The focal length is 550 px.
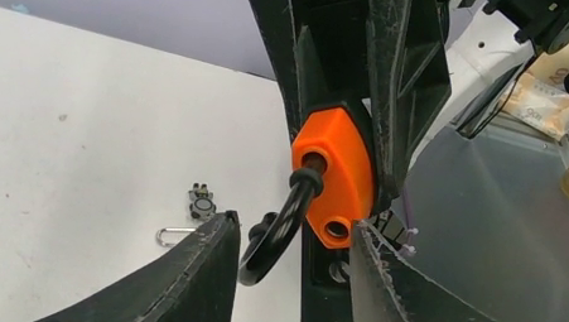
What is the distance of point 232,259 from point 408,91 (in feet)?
0.378

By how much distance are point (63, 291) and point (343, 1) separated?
0.450 metres

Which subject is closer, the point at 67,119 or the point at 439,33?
the point at 439,33

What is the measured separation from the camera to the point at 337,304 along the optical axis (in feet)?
2.095

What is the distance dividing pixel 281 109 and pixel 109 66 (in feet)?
0.836

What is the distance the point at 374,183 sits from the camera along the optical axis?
0.642 ft

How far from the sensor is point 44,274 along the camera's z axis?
56.0 cm

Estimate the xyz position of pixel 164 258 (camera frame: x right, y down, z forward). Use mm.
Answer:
(-24, 19, 111)

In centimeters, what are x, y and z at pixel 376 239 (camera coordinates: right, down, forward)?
(2.1, 1.8, 12.2)

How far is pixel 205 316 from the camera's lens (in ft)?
0.353

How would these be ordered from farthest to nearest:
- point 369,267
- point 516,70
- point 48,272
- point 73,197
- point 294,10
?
point 516,70, point 73,197, point 48,272, point 294,10, point 369,267

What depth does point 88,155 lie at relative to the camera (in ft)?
2.201

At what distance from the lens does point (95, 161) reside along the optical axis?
0.669 m

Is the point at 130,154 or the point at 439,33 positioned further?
the point at 130,154

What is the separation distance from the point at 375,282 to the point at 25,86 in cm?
71.6

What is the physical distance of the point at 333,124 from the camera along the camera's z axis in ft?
0.596

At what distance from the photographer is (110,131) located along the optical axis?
705mm

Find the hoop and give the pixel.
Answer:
[274, 234]
